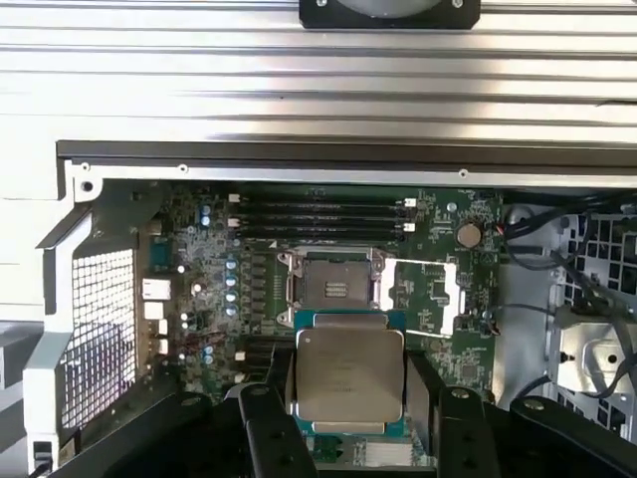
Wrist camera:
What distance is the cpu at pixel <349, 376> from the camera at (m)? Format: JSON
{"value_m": 0.156}
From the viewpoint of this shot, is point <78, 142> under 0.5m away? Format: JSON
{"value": true}
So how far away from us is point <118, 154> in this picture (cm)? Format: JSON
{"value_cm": 19.3}
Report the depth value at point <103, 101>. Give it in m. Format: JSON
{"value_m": 0.191}
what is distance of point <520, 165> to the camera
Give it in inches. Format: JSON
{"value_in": 7.5}
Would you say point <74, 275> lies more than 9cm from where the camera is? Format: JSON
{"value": true}
